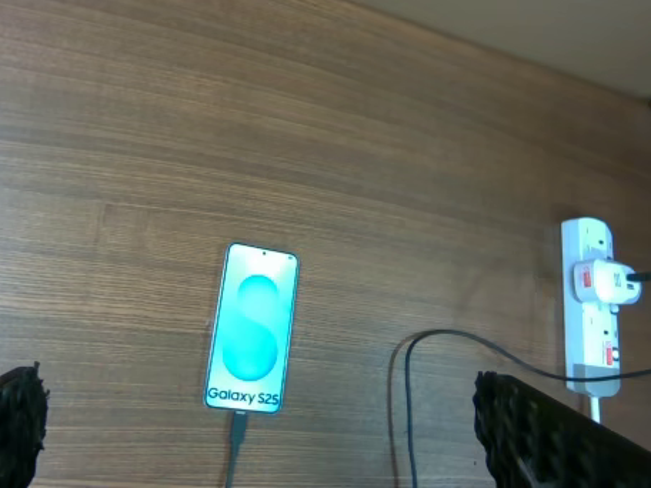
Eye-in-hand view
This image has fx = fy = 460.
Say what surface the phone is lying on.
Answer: The phone is lying on a brown wood-grain surface.
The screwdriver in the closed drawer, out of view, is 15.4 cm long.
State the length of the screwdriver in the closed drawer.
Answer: The screwdriver in the closed drawer is 15.4 cm long.
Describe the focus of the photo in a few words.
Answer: Slightly soft and low in detail.
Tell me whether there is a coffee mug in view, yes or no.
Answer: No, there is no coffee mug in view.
If I wanted my jaws lined up with the port seen at (243, 413), how far would I slide sideways?
Answer: 0.9 inches to the left
To point my fingers straight at the port seen at (243, 413), up or down in my image?
Answer: down
